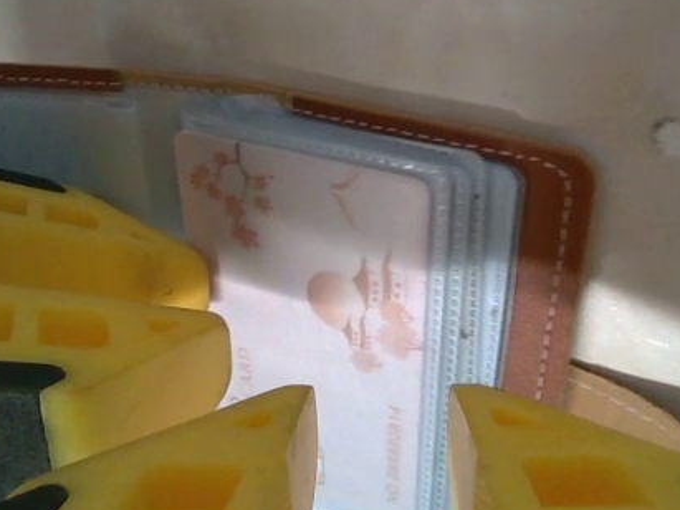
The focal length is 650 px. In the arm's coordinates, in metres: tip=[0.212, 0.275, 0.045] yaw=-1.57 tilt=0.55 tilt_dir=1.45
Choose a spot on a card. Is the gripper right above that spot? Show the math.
Card: at (315, 244)
Where the gripper would land: (460, 322)
Offset right in the picture ≈ -0.029 m
Offset up in the picture ≈ 0.009 m
Picture right, in the arm's axes = (cos(yaw), sin(yaw)) = (cos(-1.57), sin(-1.57)) = (0.001, -1.000)
Picture up, in the arm's axes = (-sin(yaw), cos(yaw)) = (1.000, 0.001)
Move = offset right · picture right + offset up · picture up = -0.029 · (0.001, -1.000) + 0.009 · (1.000, 0.001) = (0.009, 0.029) m
Goal = tip + move = (0.212, 0.275) + (0.009, 0.029) = (0.221, 0.304) m
Distance to move = √(0.009² + 0.029²) = 0.030 m
Lined up (within 0.02 m)? 0.030 ≥ 0.02, so no
